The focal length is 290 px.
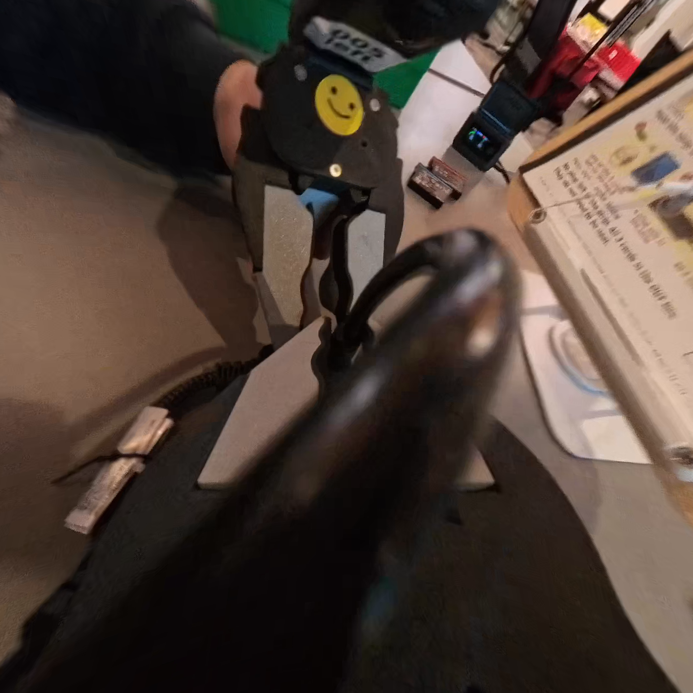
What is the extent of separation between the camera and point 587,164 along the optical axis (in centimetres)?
24.0

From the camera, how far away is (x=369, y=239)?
166 millimetres

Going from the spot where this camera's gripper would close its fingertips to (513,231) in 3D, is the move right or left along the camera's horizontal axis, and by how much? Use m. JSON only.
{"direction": "right", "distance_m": 0.243}

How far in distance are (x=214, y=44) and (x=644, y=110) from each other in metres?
0.314

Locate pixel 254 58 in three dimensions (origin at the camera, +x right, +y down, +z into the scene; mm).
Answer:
(-113, -354, 358)

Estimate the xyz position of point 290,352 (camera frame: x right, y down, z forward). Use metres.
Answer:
(-0.021, 0.002, 0.106)

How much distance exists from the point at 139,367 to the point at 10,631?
0.113 m

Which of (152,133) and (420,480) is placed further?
(152,133)

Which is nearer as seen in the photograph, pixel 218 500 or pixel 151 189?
pixel 218 500

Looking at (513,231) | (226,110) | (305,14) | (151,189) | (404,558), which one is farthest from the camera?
(513,231)

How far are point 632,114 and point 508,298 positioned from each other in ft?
1.023

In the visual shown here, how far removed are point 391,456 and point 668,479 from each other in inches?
9.66

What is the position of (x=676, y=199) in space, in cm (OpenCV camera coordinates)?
(23.3, -10.4, 20.5)

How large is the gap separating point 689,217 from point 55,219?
420mm

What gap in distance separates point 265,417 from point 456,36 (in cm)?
14.0

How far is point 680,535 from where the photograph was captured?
0.268 metres

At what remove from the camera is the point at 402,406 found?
0.157 feet

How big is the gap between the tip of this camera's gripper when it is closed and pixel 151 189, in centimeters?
19.4

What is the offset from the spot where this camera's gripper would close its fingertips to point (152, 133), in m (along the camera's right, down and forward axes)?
(-0.132, -0.132, 0.047)

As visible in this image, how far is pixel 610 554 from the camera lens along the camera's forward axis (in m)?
0.230

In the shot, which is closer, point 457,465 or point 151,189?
point 457,465

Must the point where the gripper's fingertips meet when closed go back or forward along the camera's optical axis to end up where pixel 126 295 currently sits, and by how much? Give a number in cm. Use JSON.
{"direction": "forward", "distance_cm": 2.9}

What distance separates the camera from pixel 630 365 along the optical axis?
18.8 cm

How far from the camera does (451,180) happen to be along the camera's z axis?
15.31 inches

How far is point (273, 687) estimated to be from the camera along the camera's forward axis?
0.036 metres

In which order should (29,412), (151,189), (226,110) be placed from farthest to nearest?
(151,189) > (226,110) > (29,412)

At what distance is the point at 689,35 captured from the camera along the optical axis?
4.078 m
